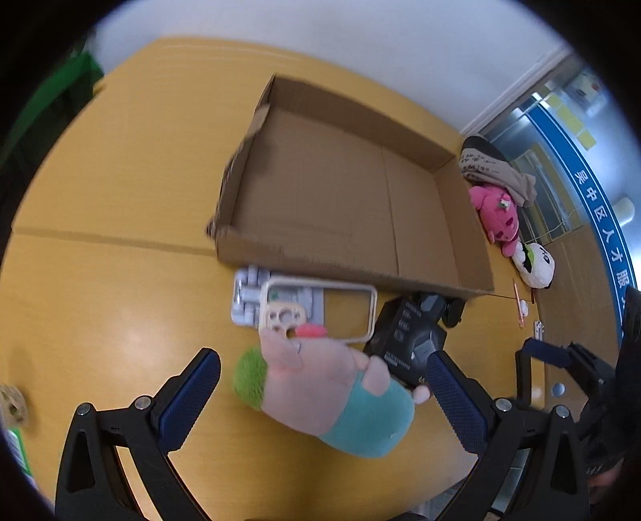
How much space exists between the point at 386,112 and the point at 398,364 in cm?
67.1

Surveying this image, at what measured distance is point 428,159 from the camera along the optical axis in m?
0.478

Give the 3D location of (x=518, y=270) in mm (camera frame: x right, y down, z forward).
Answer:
(634, -22, 611)

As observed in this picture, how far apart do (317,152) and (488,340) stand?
0.506m

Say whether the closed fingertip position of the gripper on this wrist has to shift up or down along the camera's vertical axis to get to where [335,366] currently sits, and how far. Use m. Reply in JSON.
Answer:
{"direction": "down", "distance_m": 0.038}

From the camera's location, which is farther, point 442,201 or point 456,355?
point 442,201

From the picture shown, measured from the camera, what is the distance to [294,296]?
0.272 m

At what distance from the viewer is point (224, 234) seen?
193mm

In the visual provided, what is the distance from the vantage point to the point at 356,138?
0.437 metres

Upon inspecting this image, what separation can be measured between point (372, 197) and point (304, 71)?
0.479 metres

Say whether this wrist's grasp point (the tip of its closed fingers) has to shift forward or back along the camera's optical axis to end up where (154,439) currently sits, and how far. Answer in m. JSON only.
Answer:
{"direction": "back", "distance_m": 0.083}

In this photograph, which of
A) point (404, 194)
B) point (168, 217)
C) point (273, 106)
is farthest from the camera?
point (404, 194)

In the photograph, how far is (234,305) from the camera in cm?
24.7

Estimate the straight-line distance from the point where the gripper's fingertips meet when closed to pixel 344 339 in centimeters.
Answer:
17.3

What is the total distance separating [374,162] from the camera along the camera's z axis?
0.436 m

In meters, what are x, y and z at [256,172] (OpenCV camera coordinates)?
(-0.094, -0.150, 0.321)

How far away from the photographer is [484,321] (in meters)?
0.441

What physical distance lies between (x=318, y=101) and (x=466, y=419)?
0.469m

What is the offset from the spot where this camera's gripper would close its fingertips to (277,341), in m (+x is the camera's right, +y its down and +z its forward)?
(-0.035, 0.015, 0.055)

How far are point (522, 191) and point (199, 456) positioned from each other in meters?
0.919

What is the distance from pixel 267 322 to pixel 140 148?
326 millimetres

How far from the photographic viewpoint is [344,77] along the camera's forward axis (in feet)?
1.930

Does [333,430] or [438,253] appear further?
[438,253]

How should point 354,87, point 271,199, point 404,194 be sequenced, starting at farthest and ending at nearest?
point 354,87, point 404,194, point 271,199

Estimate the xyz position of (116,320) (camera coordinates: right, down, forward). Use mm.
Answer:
(-224, 47, 196)

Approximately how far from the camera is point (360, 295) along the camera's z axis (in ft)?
1.066

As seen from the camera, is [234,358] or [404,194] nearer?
[234,358]
